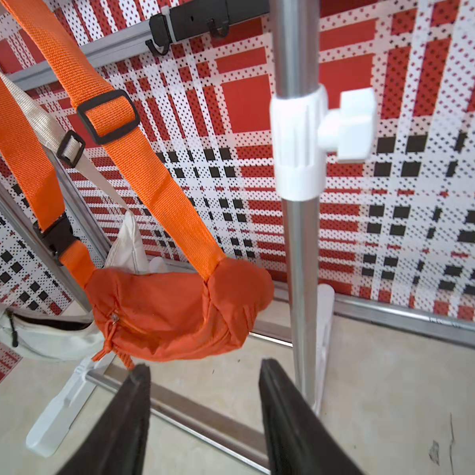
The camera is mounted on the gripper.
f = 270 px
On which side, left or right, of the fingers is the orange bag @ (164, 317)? Left
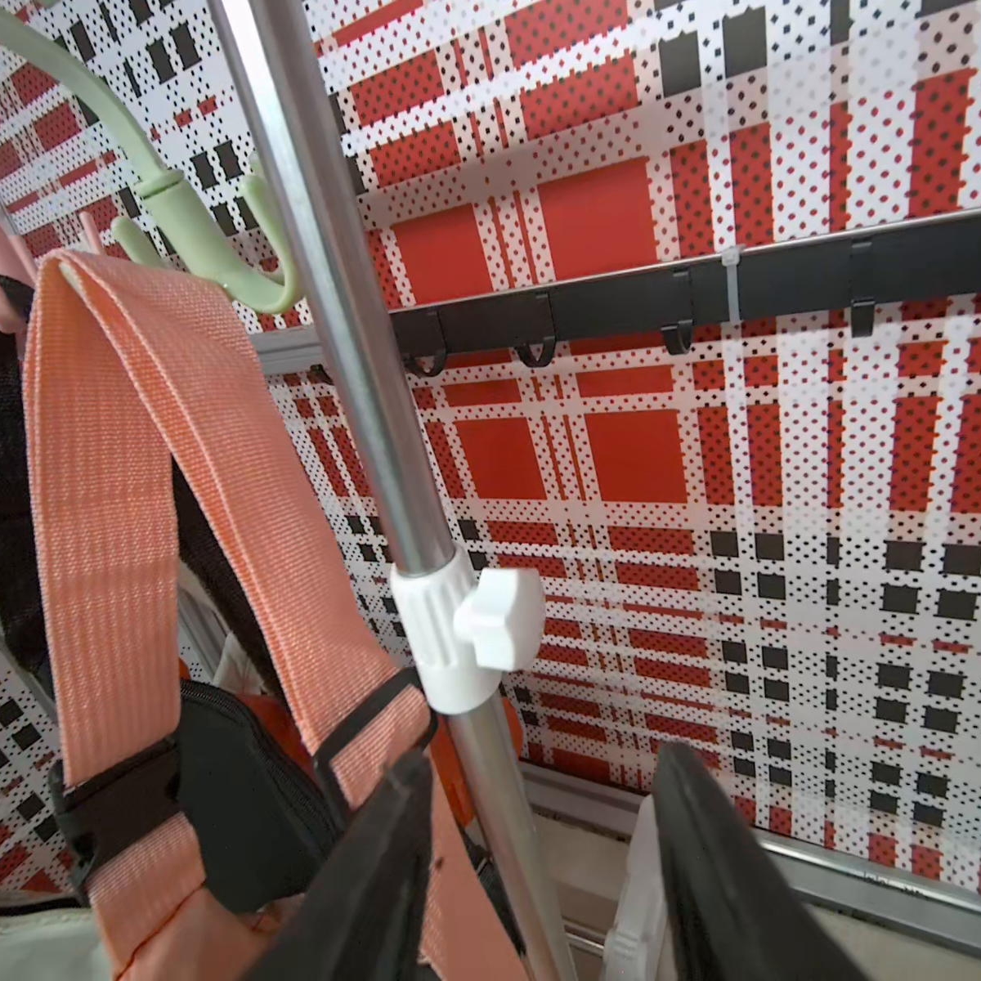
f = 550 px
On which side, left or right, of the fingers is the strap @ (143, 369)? Left
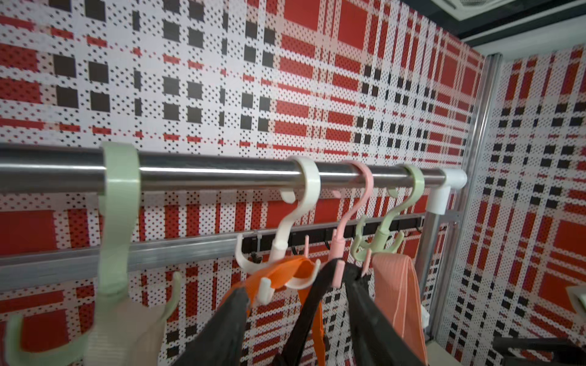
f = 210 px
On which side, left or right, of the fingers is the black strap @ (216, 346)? Left
